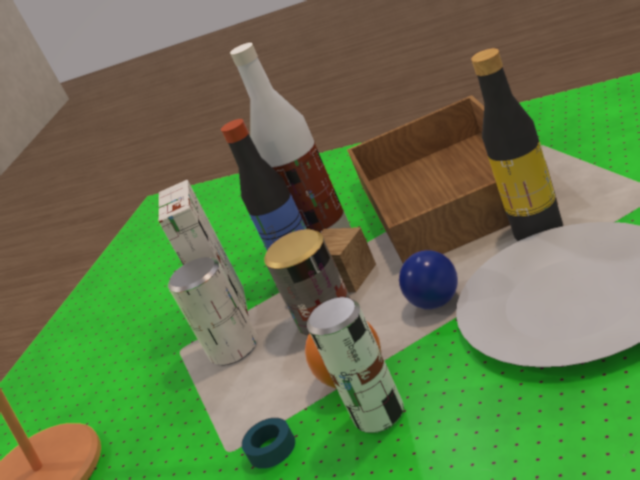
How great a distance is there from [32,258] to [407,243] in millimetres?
2760

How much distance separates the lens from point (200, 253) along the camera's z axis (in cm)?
103.3

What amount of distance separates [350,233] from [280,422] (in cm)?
28.9

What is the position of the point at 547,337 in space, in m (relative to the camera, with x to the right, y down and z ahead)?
(0.227, 0.097, 0.834)

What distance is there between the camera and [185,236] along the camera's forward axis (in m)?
1.020

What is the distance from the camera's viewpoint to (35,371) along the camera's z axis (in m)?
1.196

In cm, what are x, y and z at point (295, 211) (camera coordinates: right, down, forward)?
(-3.2, -3.7, 108.4)

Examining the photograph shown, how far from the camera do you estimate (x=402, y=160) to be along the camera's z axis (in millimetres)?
1288

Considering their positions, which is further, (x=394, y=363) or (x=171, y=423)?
(x=171, y=423)

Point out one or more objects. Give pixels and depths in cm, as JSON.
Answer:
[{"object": "can", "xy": [355, 364], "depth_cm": 77.4}]

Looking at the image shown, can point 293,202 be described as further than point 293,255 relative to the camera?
Yes

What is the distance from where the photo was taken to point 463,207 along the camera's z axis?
1.020 meters

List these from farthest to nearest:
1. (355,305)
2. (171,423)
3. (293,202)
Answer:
(293,202)
(171,423)
(355,305)

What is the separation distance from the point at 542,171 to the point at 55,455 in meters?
0.647

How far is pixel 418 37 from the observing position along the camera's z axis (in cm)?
397.5

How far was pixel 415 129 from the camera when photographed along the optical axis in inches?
49.97

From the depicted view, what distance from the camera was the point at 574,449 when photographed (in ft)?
2.327

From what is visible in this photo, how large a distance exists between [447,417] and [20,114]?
15.959ft
